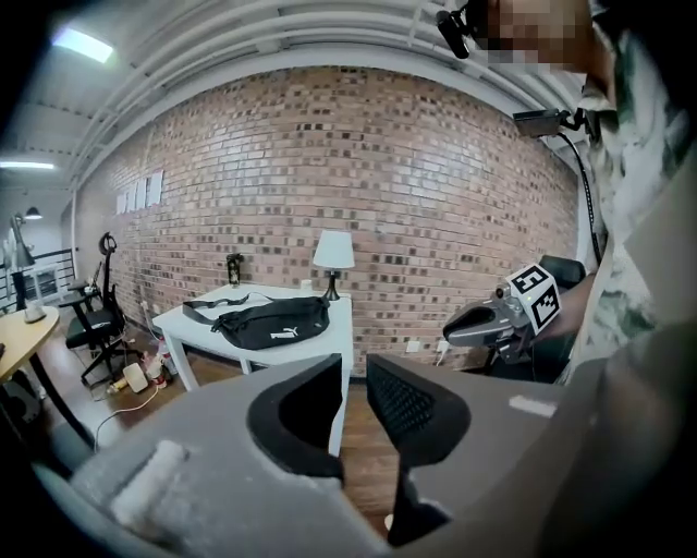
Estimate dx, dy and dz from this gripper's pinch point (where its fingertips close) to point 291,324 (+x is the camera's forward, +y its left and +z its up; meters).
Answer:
(0.412, 0.206, -0.108)

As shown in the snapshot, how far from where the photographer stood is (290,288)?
0.990 metres

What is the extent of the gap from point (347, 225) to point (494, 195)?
42.31 inches

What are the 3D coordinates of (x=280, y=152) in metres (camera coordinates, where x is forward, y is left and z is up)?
(0.804, 0.419, 0.747)

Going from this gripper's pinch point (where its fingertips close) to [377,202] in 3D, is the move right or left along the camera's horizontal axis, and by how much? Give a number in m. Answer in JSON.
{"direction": "right", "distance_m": 0.147}

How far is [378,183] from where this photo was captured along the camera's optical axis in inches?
33.99

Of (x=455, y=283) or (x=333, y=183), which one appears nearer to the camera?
(x=333, y=183)

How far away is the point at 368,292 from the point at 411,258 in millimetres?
332

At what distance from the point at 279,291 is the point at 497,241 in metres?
1.518

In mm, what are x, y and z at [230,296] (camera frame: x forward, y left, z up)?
(749, 630, -109)

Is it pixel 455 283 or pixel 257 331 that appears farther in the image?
pixel 455 283

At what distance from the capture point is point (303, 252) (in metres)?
0.944

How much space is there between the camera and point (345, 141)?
80.1 cm

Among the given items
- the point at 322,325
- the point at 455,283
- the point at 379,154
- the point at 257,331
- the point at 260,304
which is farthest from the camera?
the point at 455,283

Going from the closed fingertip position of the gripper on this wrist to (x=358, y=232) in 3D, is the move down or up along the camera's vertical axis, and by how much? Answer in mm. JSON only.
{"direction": "up", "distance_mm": 305}

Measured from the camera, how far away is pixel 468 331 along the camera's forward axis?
215 millimetres

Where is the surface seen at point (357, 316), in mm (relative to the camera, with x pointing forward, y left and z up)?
(1036, -48, -259)

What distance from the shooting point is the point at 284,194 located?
86.6 centimetres

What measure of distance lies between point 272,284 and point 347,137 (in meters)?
1.009

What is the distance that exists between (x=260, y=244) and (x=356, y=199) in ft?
2.079

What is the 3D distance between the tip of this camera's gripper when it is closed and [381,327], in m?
1.009

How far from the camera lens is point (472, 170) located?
2.737ft

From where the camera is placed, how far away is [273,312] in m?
0.530

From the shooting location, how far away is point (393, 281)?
991 mm

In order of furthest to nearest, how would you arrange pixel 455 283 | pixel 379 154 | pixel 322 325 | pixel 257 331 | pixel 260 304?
pixel 455 283 → pixel 379 154 → pixel 260 304 → pixel 322 325 → pixel 257 331

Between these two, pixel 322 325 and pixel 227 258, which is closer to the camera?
pixel 322 325

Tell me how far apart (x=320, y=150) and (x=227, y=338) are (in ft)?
3.360
